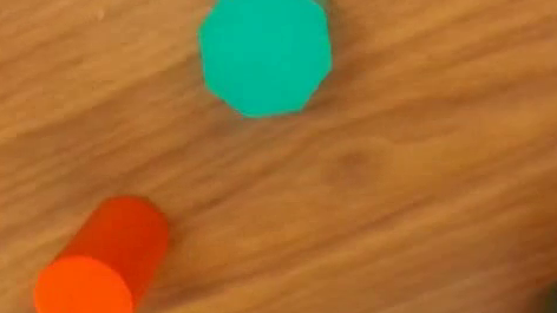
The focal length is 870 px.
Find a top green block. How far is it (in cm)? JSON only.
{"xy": [262, 34], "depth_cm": 24.4}
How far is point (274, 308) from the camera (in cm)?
32.5
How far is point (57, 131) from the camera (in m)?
0.306
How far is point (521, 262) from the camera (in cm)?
30.7
